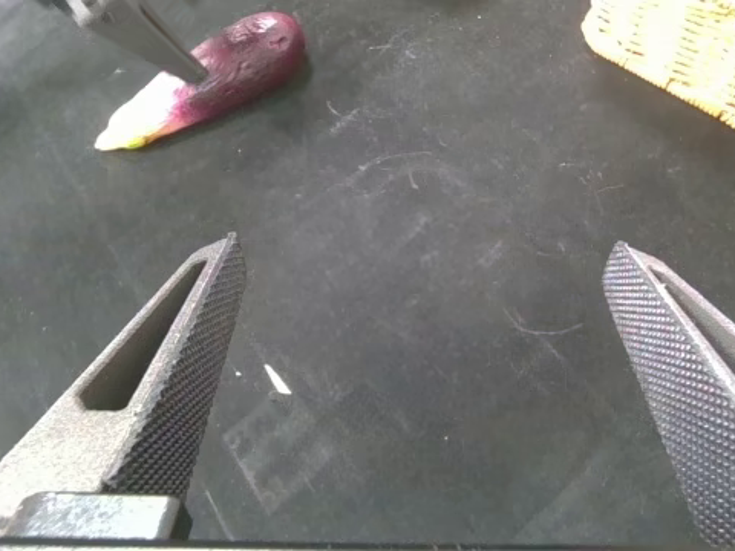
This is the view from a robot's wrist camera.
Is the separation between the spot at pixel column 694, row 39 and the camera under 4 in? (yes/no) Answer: no
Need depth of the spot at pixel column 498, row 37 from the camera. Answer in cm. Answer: It's about 31.4 cm away.
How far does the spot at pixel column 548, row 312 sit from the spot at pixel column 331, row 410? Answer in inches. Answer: Somewhere around 4.7 in.
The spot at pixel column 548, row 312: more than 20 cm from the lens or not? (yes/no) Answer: yes
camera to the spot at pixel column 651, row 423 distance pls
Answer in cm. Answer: I'd estimate 21.3 cm.
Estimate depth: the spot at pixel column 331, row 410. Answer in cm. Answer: Roughly 25.3 cm from the viewpoint.
